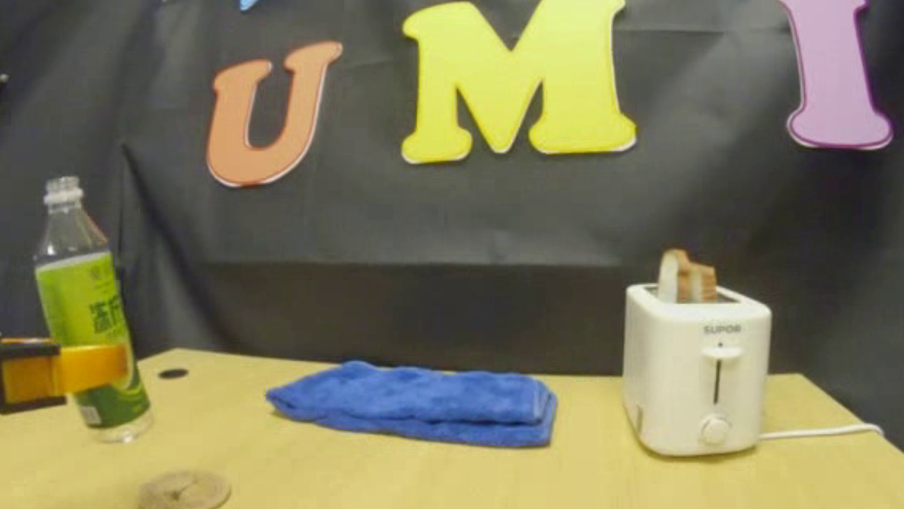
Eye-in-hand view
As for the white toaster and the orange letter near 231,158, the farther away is the orange letter.
